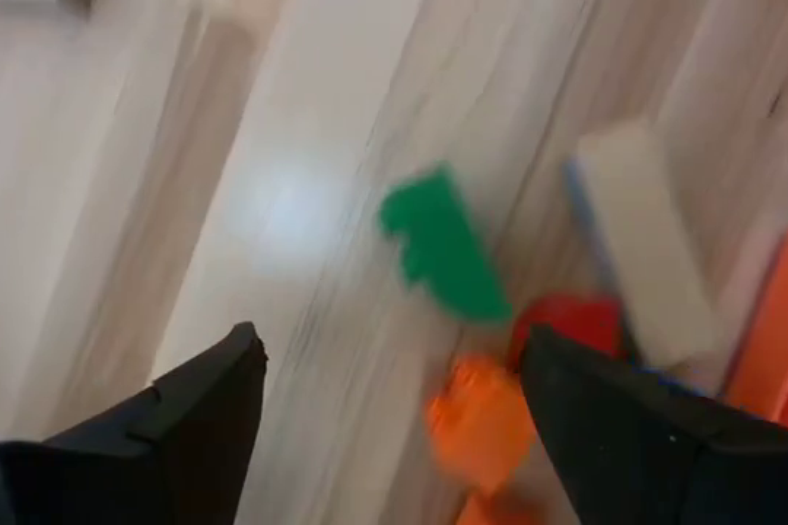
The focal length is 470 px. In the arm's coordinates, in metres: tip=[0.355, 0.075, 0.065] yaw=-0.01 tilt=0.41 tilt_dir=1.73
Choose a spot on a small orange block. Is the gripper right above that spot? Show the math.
Small orange block: pixel (480, 425)
Spot straight below the gripper: (389, 330)
Gap right in the picture ~ 0.025 m
Gap up in the picture ~ -0.025 m
Picture right, in the arm's axes = (cos(yaw), sin(yaw)) = (cos(-0.01), sin(-0.01)) = (1.000, -0.010)
Picture up, in the arm's axes = (-sin(yaw), cos(yaw)) = (0.010, 1.000)
Move = gap right * picture right + gap up * picture up = 0.025 * (1.000, -0.010) + (-0.025) * (0.010, 1.000) = (0.025, -0.025) m
Goal = tip + move = (0.355, 0.075) + (0.025, -0.025) = (0.380, 0.050) m
Length of the move = sqrt(0.025**2 + (-0.025)**2) = 0.035 m
Lined up (within 0.02 m)? 0.035 >= 0.02, so no
